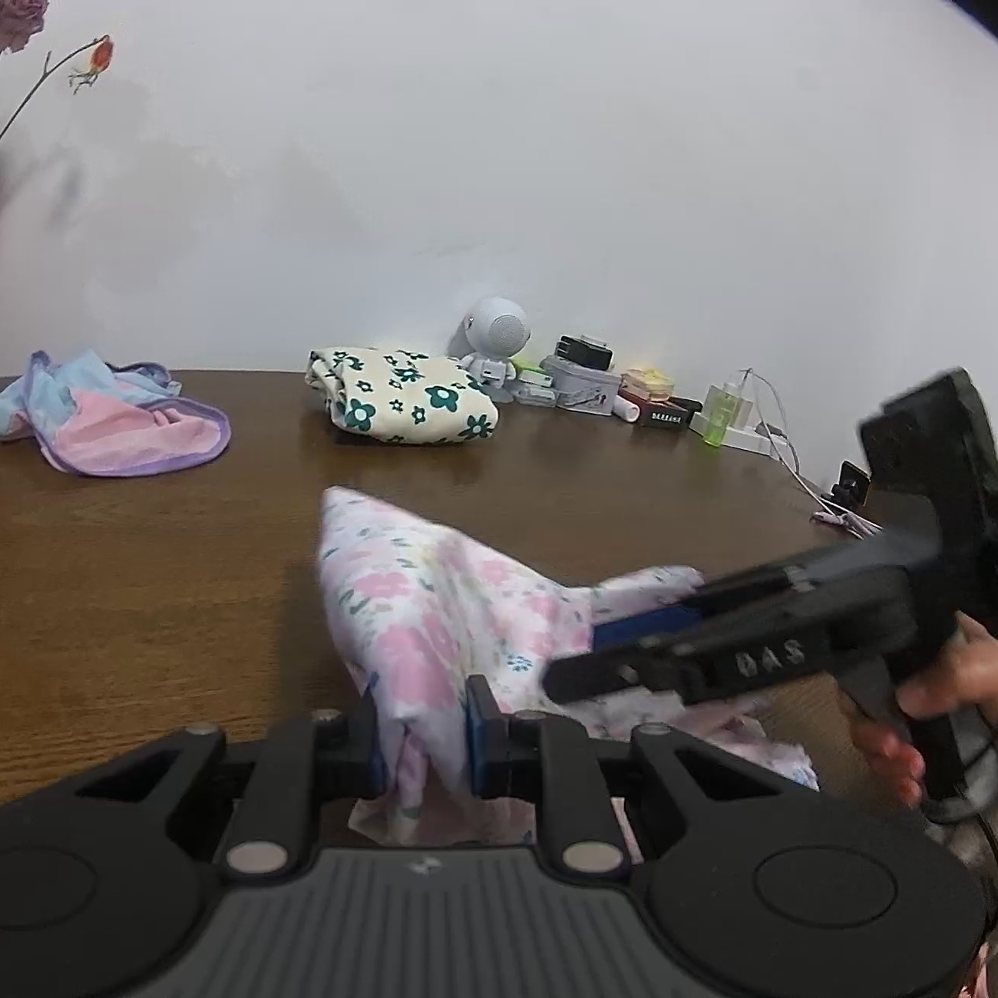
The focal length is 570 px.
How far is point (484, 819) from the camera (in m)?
0.14
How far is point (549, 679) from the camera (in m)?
0.20
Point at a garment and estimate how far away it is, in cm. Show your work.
Position in the image: (395, 396)
Edge pixels: (320, 391), (492, 402)
Span in the image = √((492 − 320)² + (402 − 391)²) = 172 px
Physical span ≈ 15.4 cm
Distance = focal length × physical span / span in the image = 570 × 15.4 / 172 = 51.0 cm
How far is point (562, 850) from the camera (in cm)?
6.0
